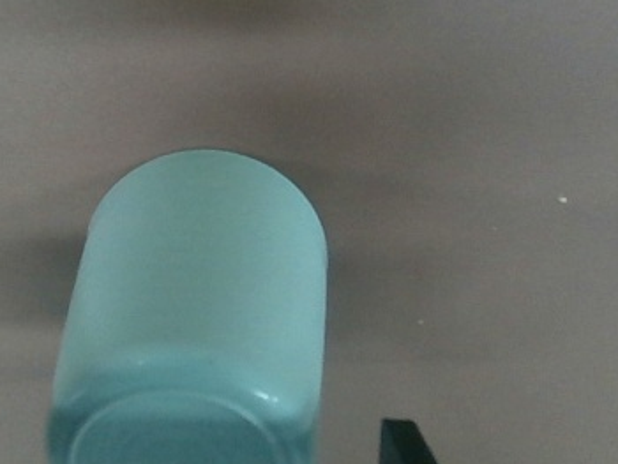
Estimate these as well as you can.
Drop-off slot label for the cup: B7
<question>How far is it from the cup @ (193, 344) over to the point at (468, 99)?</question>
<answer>107 mm</answer>
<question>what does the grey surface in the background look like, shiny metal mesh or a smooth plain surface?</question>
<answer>smooth plain surface</answer>
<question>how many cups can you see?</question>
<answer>one</answer>
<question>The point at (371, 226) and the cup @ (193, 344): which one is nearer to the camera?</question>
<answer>The cup @ (193, 344)</answer>
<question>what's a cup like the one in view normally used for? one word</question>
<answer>drinking</answer>
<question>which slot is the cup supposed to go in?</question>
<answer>slot B7</answer>
